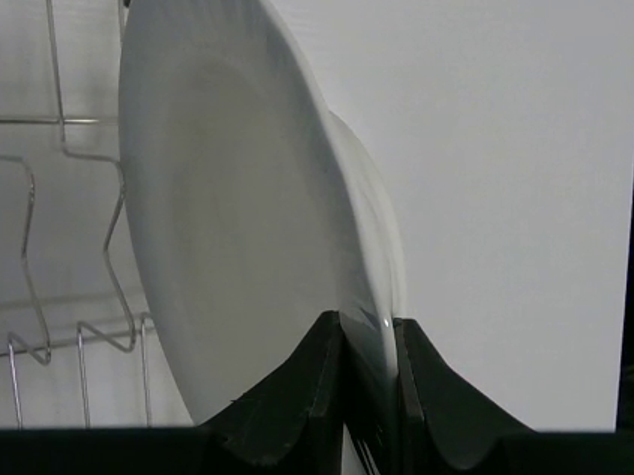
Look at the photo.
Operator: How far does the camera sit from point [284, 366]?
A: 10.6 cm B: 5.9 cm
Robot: A
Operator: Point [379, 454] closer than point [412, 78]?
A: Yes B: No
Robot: A
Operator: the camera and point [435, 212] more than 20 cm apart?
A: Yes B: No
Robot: A
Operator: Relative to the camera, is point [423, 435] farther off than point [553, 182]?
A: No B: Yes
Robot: A
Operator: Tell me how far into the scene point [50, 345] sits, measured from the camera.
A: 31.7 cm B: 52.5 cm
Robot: A
